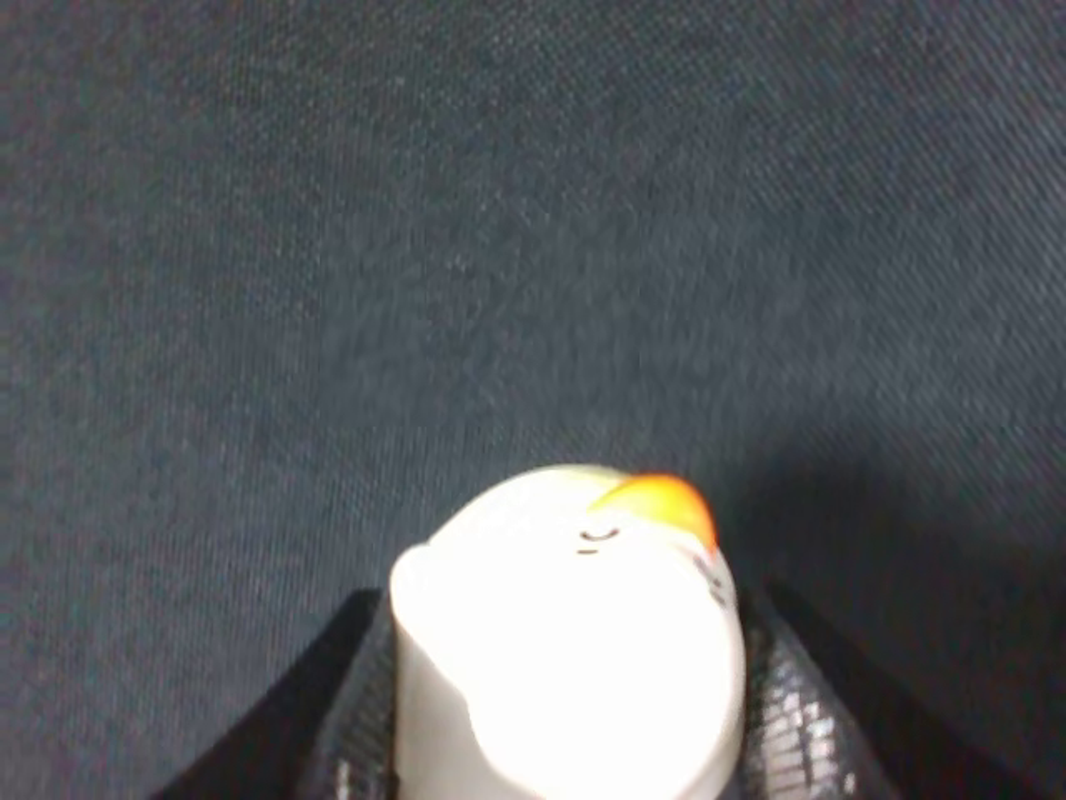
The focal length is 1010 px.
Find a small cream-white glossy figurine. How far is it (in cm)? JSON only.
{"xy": [572, 645], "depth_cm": 10.2}
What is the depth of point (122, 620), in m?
0.22
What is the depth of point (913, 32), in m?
0.20
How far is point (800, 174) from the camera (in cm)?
20.6
